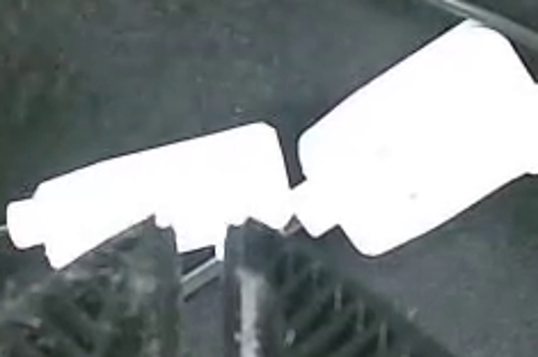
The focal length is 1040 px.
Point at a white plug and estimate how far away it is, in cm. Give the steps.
Pixel: (145, 191)
Opposite edges: (12, 238), (286, 172)
Span in the image = √((286 - 12)² + (238 - 172)²) = 282 px
Physical span ≈ 5.8 cm
Distance = focal length · physical span / span in the image = 1040 · 5.8 / 282 = 21.4 cm
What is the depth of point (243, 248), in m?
0.13
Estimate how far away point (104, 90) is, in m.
0.22
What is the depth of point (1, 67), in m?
0.22
